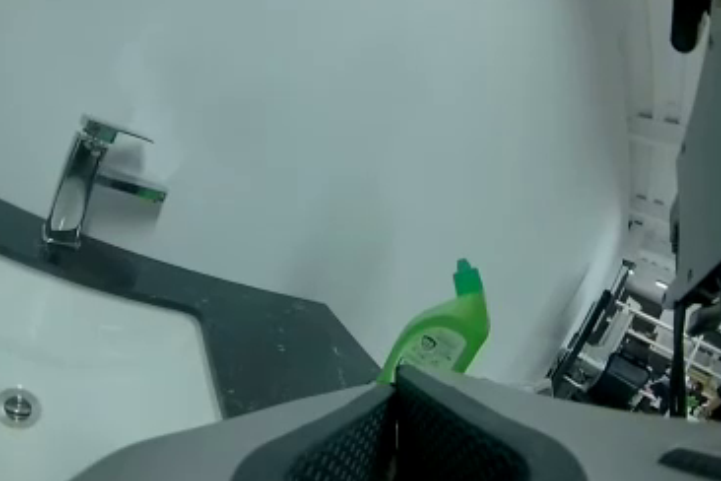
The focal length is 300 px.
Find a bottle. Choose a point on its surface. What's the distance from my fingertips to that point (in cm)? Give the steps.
Where the fingertips would meet: at (415, 364), depth ≈ 11.0 cm
Bottle: at (440, 328), depth ≈ 31.7 cm
Ahead = object depth − fingertip depth = 31.7 − 11.0 = 20.7 cm
Right of the fingertips ≈ 4.2 cm
Down from the fingertips ≈ 5.8 cm
Straight-line distance = √(ahead² + right² + down²) = √(20.7² + 4.2² + 5.8²) = 21.9 cm
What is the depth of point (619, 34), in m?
1.38
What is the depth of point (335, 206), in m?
0.60
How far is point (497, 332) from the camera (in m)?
1.40
